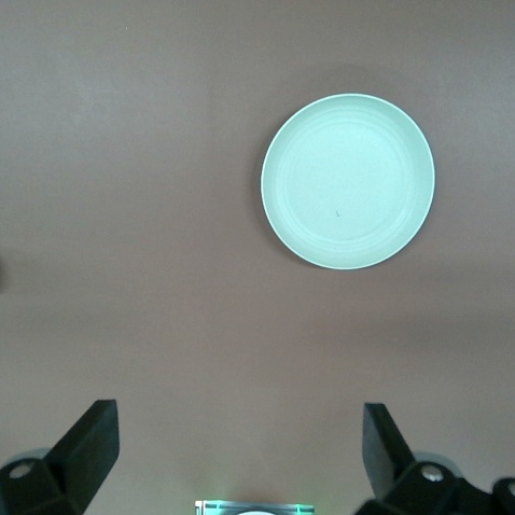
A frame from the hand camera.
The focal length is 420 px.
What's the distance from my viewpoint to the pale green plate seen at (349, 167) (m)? 0.550
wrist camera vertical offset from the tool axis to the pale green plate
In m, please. 0.136 up
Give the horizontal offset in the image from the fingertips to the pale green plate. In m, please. 0.117 right
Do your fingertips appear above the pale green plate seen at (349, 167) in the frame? no
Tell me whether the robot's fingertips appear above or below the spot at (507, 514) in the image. above
